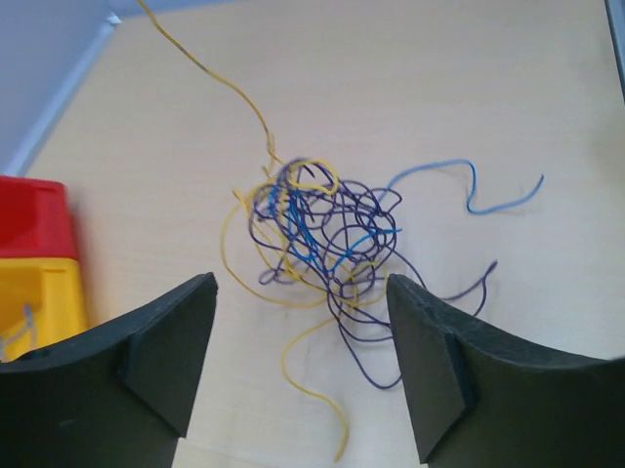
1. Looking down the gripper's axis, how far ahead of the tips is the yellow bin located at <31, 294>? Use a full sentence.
The fingertips would come level with the yellow bin located at <31, 294> after a forward move of 11.5 cm.
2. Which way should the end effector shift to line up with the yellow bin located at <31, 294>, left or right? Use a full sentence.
The yellow bin located at <31, 294> is positioned to the gripper's left.
